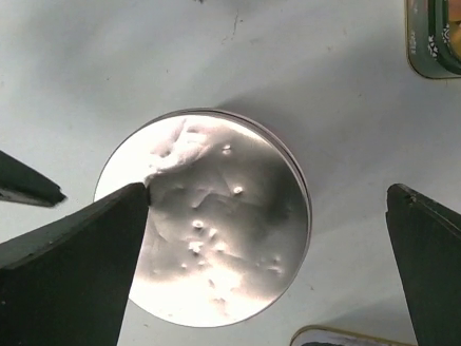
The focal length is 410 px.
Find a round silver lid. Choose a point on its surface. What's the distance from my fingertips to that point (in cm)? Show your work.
Where the fingertips would meet: at (265, 192), depth: about 14.9 cm
Round silver lid: at (225, 244), depth: about 15.1 cm
Forward = object depth - fingertip depth = 15.1 - 14.9 = 0.2 cm
Right of the fingertips: about -1.5 cm
Down from the fingertips: about 1.9 cm
Straight-line distance = sqrt(forward^2 + right^2 + down^2) = sqrt(0.2^2 + (-1.5)^2 + 1.9^2) = 2.4 cm
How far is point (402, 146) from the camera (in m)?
0.206
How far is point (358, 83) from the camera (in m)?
0.205
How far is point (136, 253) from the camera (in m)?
0.140
